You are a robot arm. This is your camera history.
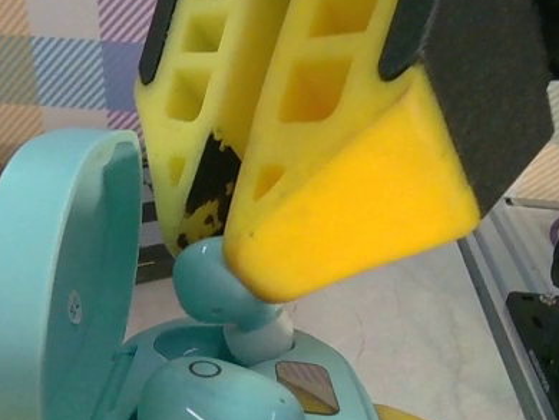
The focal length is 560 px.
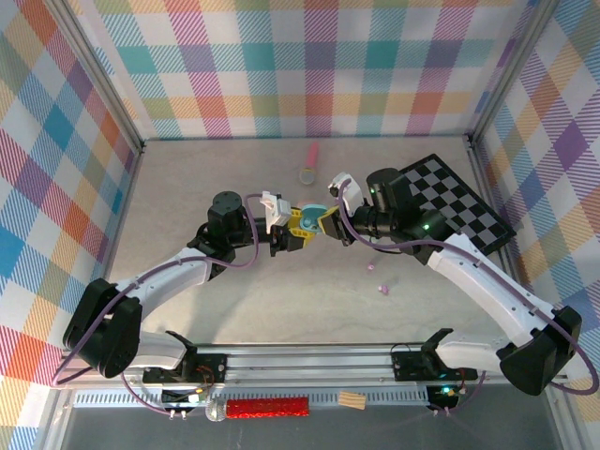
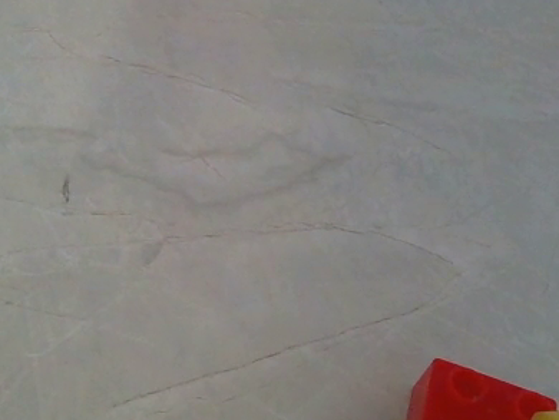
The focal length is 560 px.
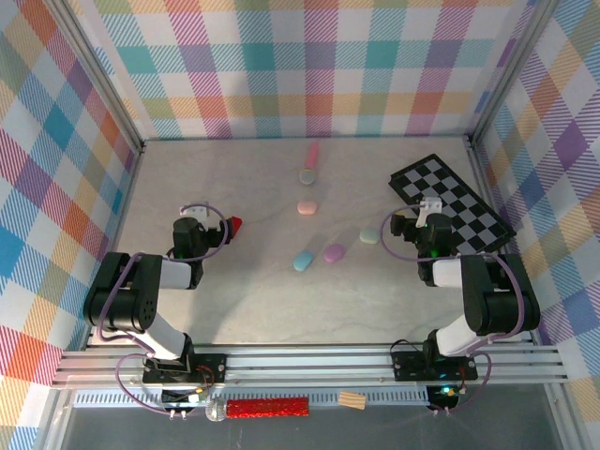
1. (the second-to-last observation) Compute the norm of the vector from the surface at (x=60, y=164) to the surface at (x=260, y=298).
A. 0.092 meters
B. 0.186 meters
A.
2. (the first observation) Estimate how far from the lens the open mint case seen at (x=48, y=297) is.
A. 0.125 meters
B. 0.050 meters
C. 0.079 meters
B.
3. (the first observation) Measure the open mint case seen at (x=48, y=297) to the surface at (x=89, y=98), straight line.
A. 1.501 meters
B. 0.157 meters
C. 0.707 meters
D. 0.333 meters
C.
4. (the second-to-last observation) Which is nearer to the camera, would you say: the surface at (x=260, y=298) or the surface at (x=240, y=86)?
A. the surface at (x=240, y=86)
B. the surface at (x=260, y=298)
B.
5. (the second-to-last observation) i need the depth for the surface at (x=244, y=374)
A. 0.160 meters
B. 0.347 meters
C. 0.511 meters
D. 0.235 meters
A.
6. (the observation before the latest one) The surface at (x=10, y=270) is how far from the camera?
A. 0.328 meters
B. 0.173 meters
B.
